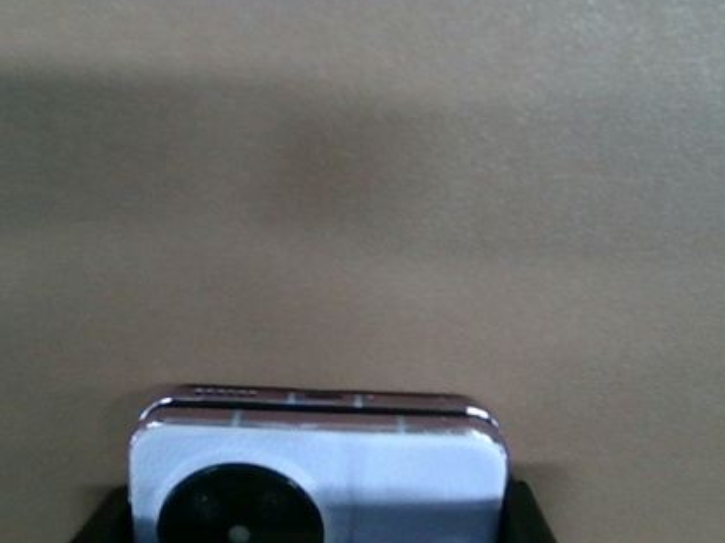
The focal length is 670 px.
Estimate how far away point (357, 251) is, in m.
0.13
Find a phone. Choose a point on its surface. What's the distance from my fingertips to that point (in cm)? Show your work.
Where the fingertips would meet: at (320, 502), depth: about 16.4 cm
Phone: at (315, 528), depth: about 13.2 cm
Forward = object depth - fingertip depth = 13.2 - 16.4 = -3.2 cm
Right of the fingertips: about 0.1 cm
Down from the fingertips: about -0.7 cm
Straight-line distance = sqrt(forward^2 + right^2 + down^2) = sqrt((-3.2)^2 + 0.1^2 + (-0.7)^2) = 3.3 cm
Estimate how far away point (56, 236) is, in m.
0.13
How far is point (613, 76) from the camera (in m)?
0.12
